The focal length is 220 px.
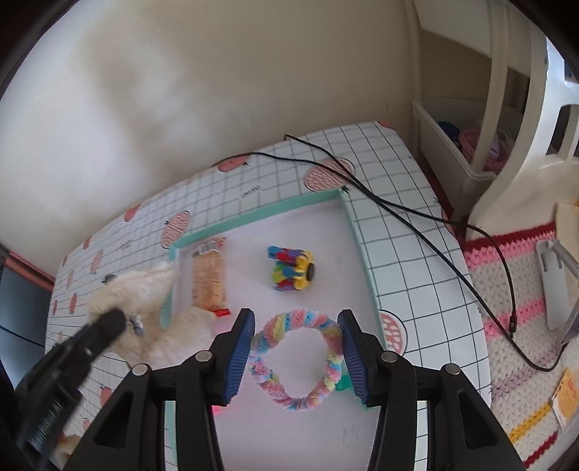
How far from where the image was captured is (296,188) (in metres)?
0.285

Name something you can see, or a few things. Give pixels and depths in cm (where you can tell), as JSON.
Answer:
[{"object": "tan packet", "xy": [208, 283], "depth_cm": 22.7}, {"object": "black cable", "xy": [380, 201]}]

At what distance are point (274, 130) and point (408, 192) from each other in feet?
0.938

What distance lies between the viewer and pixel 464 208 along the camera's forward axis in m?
0.264

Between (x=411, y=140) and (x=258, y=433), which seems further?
(x=411, y=140)

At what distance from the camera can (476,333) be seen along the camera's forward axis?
0.486 ft

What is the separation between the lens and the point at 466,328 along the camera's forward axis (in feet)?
0.507

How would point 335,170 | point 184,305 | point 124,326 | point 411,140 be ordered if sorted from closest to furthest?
point 124,326 < point 184,305 < point 335,170 < point 411,140

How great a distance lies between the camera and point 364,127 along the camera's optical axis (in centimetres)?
30.4

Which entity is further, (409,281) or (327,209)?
(327,209)

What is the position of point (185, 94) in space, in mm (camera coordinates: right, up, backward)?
(-195, 288, -288)

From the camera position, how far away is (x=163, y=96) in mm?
279

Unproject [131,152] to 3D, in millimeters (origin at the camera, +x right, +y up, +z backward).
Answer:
(-366, 231, -367)

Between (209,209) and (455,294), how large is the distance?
33.9 centimetres

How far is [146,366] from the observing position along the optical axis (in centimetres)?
6.4

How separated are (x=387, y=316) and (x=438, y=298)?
5.4 centimetres

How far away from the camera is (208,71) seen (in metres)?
0.260

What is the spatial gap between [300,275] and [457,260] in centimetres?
16.2
